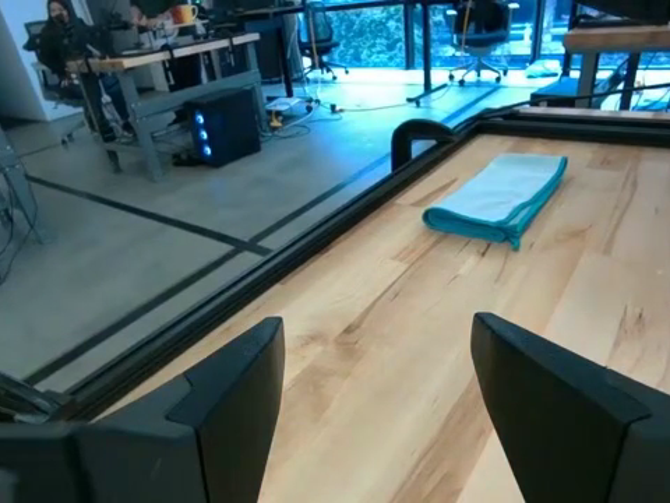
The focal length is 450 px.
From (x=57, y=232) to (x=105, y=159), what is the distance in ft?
4.765

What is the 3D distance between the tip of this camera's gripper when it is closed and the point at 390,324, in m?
0.254

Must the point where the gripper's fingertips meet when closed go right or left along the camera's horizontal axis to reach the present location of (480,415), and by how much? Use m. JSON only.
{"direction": "right", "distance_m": 0.079}

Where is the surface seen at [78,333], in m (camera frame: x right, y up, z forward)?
(-1.027, -0.327, 1.795)

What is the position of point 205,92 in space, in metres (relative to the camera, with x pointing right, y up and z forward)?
(-0.966, 1.185, 3.383)

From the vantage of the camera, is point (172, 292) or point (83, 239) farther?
point (83, 239)

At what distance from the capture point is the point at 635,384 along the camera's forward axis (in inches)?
2.71

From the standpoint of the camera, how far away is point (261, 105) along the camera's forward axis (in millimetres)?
3780

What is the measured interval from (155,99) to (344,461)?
3.392 metres

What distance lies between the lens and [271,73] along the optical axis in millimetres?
4784

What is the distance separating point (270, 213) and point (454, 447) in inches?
94.18

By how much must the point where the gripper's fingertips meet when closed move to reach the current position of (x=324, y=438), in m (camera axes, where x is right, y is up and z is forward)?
(-0.016, -0.093, 0.163)

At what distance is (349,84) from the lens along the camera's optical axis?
533.3 centimetres

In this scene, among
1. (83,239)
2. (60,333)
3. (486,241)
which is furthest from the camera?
(83,239)

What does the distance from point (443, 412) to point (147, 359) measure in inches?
8.49

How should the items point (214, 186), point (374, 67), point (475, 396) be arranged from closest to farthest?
point (475, 396) < point (214, 186) < point (374, 67)

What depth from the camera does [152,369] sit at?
334 mm

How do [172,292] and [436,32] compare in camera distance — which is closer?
[172,292]

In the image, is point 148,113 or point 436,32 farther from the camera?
point 436,32

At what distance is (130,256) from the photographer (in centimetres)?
231.4

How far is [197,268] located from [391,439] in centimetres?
198.7

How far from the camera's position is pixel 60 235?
2.653 metres

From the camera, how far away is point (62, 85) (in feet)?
12.724

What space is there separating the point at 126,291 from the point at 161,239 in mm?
490

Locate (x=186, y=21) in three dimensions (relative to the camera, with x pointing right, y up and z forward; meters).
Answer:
(-1.127, 1.740, 3.417)

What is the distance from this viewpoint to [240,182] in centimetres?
308.1

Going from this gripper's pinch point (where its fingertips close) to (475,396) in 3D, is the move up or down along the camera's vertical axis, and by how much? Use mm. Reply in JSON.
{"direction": "down", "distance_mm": 72}
